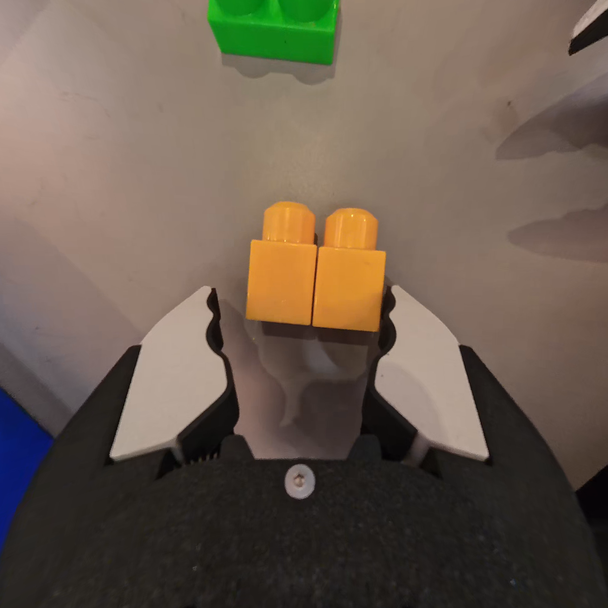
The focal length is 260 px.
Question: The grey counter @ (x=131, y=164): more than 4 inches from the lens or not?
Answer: Yes.

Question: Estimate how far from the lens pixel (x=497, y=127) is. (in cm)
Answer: Its depth is about 13.9 centimeters.

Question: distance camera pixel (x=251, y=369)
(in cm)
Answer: I'd say 15.7 centimeters.

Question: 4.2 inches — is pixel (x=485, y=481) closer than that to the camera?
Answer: Yes.

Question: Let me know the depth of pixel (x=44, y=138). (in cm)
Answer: Close to 15.3 centimeters.

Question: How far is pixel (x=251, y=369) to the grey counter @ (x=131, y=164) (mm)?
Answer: Roughly 142 millimeters.

